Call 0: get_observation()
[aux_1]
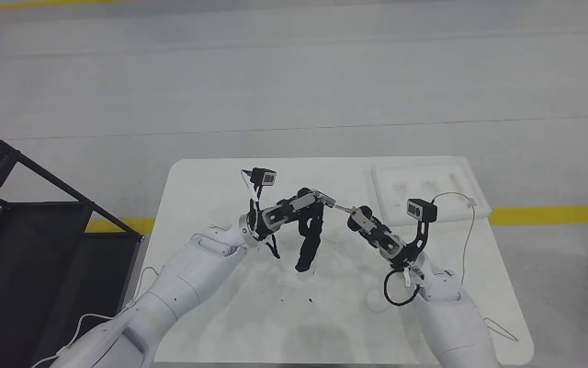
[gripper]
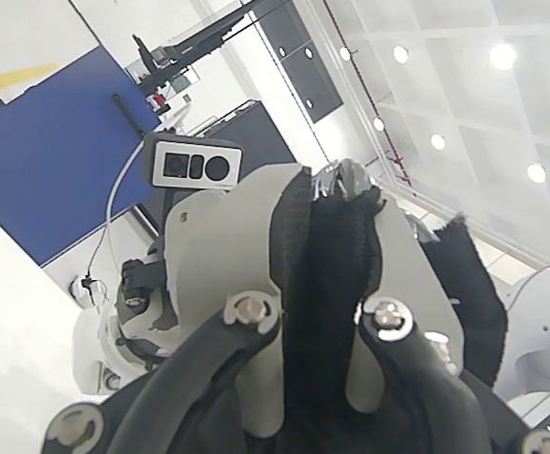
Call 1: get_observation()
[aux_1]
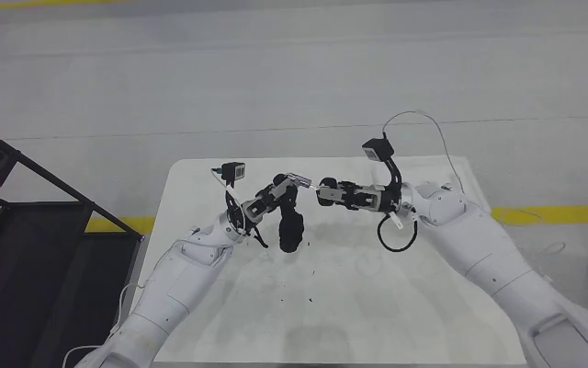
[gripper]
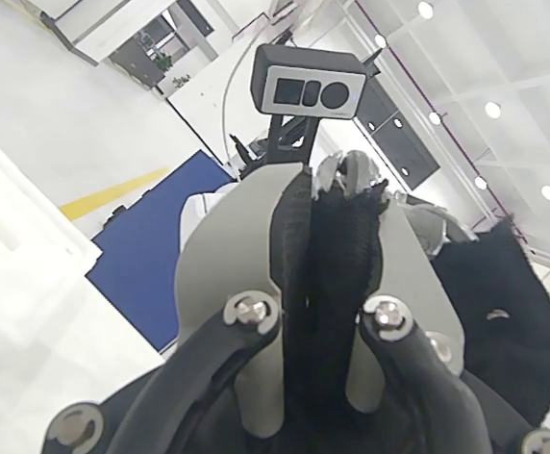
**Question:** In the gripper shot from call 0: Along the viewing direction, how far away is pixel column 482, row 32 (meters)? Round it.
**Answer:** The camera is 4.3 metres from pixel column 482, row 32.

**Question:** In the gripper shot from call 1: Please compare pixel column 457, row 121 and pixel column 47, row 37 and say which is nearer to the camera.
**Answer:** That would be pixel column 47, row 37.

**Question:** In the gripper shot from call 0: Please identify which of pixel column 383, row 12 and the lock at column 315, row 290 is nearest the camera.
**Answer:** It's the lock at column 315, row 290.

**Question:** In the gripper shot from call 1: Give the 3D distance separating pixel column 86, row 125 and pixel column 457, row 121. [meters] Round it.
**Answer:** Around 4.9 metres, point to point.

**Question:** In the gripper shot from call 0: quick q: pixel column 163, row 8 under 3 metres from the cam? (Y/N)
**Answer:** N.

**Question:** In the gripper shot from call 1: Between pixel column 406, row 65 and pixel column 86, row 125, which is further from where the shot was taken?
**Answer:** I'd go with pixel column 406, row 65.

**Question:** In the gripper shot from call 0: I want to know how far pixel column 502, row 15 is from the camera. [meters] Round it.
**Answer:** Around 4.0 metres.

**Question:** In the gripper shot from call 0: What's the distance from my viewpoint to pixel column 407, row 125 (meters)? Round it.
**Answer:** About 6.4 metres.

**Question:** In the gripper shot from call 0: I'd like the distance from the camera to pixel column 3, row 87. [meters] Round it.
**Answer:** It's about 2.8 metres away.

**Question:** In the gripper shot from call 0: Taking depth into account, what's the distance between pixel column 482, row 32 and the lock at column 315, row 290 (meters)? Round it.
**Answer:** They're about 5.0 metres apart.

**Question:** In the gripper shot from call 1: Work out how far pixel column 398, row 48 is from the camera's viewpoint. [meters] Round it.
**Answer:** Pixel column 398, row 48 sits about 6.5 metres away.

